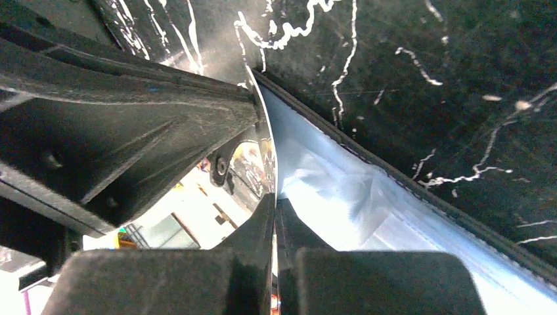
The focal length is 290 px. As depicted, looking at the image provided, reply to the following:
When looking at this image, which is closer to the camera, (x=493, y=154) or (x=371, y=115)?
(x=493, y=154)

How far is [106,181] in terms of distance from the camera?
10.4cm

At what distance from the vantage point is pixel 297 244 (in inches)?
3.16

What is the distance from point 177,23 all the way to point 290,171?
10.6 centimetres

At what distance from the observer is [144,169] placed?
4.77 inches

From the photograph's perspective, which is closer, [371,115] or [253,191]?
[371,115]

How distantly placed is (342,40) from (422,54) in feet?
0.074

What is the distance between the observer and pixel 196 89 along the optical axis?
0.372 ft

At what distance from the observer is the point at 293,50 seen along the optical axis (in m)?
0.098

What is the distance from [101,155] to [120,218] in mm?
29

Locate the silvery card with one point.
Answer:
[259,161]

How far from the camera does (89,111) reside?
91 millimetres

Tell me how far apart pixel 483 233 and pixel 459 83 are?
4.9 cm

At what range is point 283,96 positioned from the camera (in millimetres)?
119

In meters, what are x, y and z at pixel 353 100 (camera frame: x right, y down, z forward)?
(0.024, -0.019, 0.092)

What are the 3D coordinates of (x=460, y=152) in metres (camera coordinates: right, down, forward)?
(0.048, -0.002, 0.074)

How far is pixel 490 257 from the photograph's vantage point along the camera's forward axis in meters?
0.082

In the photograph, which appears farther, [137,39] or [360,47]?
[137,39]
